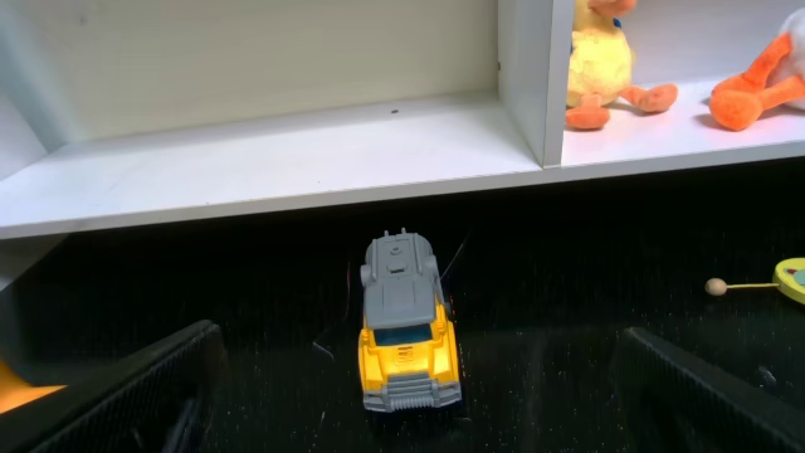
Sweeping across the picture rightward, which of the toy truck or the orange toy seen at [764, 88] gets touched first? the toy truck
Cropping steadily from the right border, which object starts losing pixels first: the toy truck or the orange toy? the orange toy
